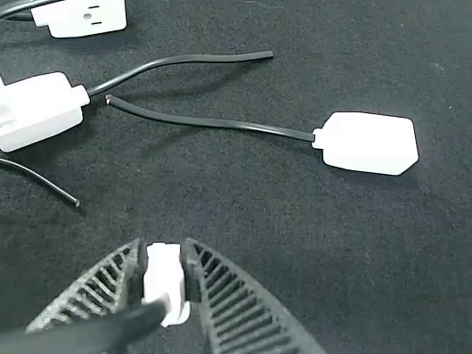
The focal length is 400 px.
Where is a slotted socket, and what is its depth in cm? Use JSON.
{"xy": [81, 14], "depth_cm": 25.1}
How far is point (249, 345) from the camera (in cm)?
8.8
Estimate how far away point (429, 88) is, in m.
0.267
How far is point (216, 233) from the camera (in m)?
0.217
